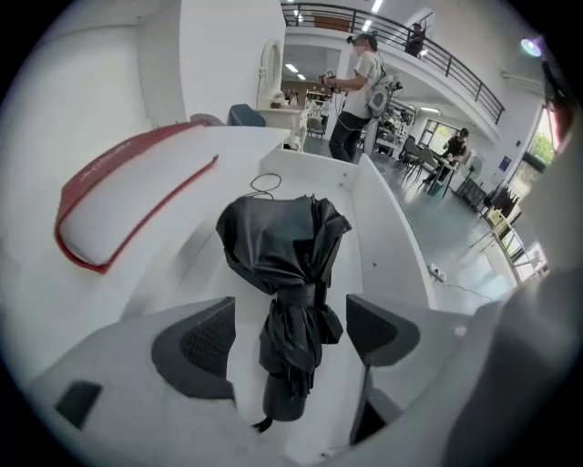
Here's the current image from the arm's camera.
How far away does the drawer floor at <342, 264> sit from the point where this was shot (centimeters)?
I'd estimate 23.6 cm.
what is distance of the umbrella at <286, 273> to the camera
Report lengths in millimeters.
Looks like 107 mm.
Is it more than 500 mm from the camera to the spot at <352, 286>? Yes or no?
no
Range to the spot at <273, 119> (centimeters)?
Roughly 116.6 cm from the viewpoint.
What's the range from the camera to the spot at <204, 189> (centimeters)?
Roughly 12.7 cm from the viewpoint.
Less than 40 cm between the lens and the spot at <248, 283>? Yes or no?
yes
